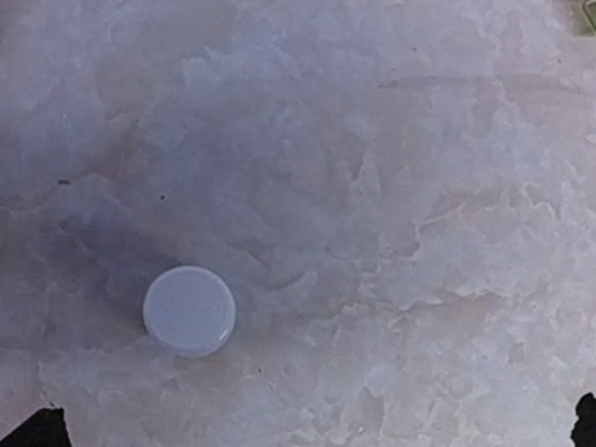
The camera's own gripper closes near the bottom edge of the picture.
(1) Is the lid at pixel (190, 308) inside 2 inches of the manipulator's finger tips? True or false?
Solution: false
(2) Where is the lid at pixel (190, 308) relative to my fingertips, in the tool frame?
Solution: left by 1.7 inches, down by 1.7 inches, forward by 3.3 inches
